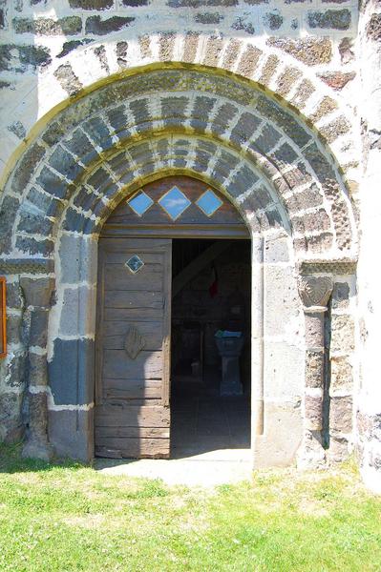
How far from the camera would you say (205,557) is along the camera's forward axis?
320cm

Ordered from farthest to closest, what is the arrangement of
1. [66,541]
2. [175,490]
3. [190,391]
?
[190,391] > [175,490] > [66,541]

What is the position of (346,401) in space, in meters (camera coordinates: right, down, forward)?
(1.18, 0.88, 4.51)

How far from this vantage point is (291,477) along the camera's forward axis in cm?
445

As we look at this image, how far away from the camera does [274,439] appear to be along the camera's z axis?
15.3 feet

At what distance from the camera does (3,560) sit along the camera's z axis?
3133 millimetres

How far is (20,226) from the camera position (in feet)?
15.4

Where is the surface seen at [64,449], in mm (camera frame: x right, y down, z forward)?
(-1008, 1309, 4754)

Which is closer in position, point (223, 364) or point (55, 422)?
point (55, 422)

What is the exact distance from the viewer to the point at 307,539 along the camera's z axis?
11.2 ft

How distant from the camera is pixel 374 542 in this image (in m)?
3.40

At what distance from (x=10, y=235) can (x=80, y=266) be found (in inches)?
23.2

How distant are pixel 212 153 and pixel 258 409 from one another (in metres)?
2.07

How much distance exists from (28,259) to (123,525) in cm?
214

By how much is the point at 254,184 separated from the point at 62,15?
195 cm

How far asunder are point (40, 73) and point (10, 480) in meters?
3.03

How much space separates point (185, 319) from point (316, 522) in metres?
7.21

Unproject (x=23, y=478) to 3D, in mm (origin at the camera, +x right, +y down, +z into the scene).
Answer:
(-1212, 1396, 4312)

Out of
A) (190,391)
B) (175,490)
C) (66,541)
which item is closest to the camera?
(66,541)

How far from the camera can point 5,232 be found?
184 inches

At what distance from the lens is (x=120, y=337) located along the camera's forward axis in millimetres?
5059

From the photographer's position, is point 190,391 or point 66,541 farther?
point 190,391

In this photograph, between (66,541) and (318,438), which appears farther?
(318,438)
